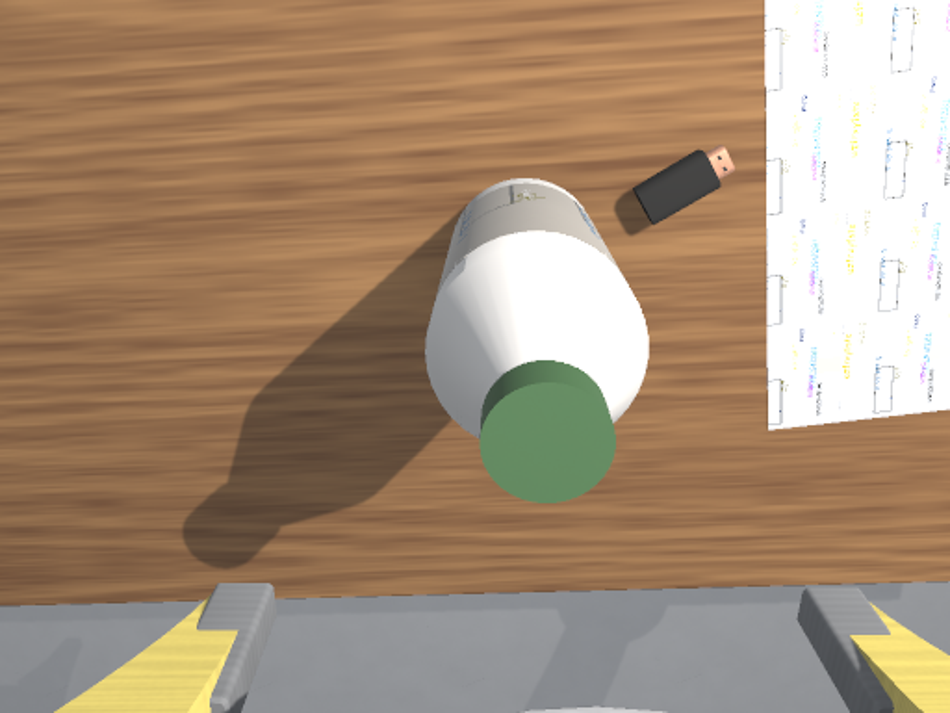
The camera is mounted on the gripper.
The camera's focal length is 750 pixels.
gripper centering move for the plug: right 7 cm; up 3 cm
lateral and vertical fingertip move to point (488,41): left 1 cm; up 9 cm
sideways offset of point (761,359) from fingertips: right 12 cm
camera-to-bottle distance: 19 cm
required lateral move for point (609,188): right
